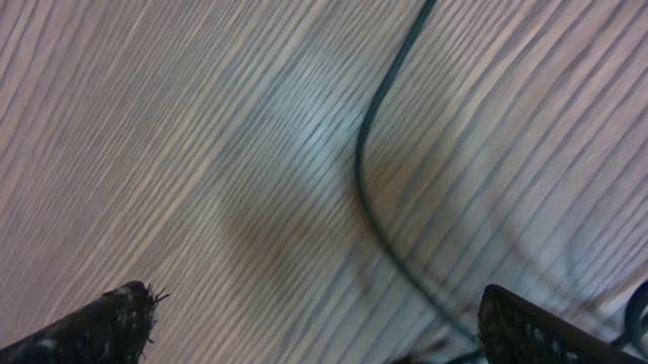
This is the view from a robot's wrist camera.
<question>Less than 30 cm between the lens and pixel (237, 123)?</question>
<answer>Yep.</answer>
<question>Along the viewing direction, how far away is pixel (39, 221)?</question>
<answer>20.2 cm.</answer>
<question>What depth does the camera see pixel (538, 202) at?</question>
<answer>16.8 cm.</answer>
